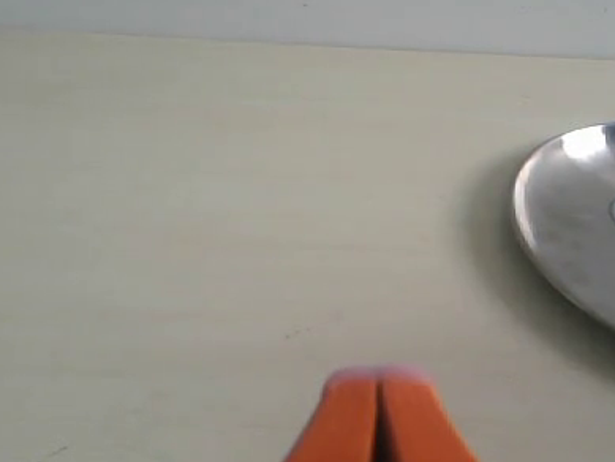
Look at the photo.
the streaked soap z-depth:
no streaked soap in this image
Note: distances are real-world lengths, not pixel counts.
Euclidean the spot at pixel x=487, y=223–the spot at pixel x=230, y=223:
15 centimetres
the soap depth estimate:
not in this picture
